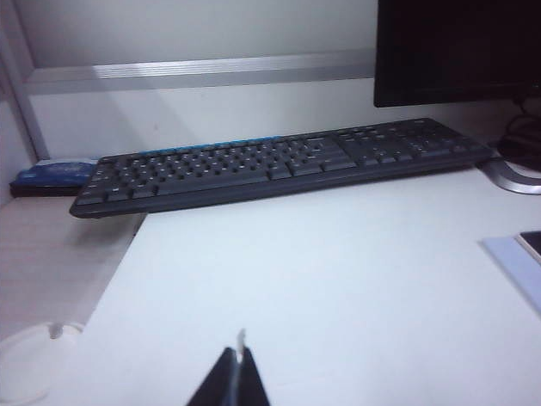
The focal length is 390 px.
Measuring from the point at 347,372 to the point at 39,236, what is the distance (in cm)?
39.5

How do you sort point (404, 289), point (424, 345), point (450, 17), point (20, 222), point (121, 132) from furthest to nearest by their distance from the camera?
1. point (121, 132)
2. point (20, 222)
3. point (450, 17)
4. point (404, 289)
5. point (424, 345)

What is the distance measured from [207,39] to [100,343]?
444 millimetres

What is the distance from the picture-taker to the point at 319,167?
16.27 inches

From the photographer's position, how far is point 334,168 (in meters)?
0.409

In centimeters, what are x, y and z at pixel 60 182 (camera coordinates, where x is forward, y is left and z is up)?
(54.9, 29.0, 2.8)

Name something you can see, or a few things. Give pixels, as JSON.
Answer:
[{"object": "mirror", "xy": [536, 245]}]

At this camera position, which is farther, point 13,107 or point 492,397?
point 13,107

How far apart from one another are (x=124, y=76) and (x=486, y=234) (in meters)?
0.497

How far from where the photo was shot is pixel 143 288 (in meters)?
0.293

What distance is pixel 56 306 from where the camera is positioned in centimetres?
34.8

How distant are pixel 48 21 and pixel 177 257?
0.434m

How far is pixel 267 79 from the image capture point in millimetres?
558

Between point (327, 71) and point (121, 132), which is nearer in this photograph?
point (327, 71)

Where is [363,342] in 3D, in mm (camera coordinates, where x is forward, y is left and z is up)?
(235, -56, -84)

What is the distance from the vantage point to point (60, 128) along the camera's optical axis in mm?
599

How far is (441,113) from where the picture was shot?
1.801ft

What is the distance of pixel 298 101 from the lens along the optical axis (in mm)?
573
